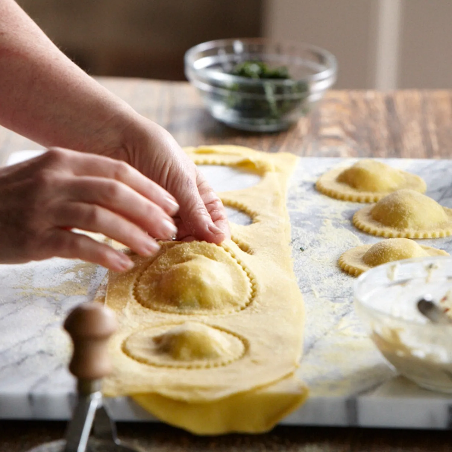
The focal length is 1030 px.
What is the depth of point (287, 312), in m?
0.649
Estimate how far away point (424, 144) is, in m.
1.012
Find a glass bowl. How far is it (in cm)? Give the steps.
Pixel: (260, 92)
Opposite edges: (187, 77), (332, 84)
Size in the image = sqrt((332 - 187)**2 + (84 - 77)**2) = 145 px
True size ~ 14.7 cm
Distance = focal length * true size / size in the image = 1030 * 14.7 / 145 = 104.4 cm
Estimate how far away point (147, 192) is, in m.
0.632
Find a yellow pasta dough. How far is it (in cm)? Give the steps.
Pixel: (216, 315)
Opposite edges: (182, 426), (263, 152)
Size in the image = sqrt((263 - 182)**2 + (426 - 152)**2) = 286 px
True size ~ 17.6 cm
Distance = focal length * true size / size in the image = 1030 * 17.6 / 286 = 63.4 cm
